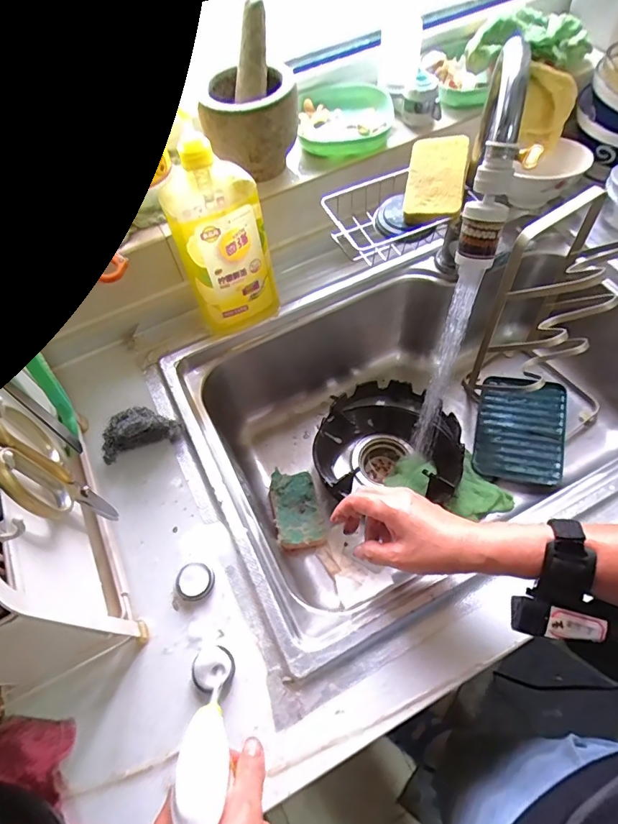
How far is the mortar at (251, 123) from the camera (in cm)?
59.9
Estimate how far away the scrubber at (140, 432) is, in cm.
56.6
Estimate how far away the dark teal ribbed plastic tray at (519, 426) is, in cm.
74.2
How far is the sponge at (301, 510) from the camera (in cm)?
70.5
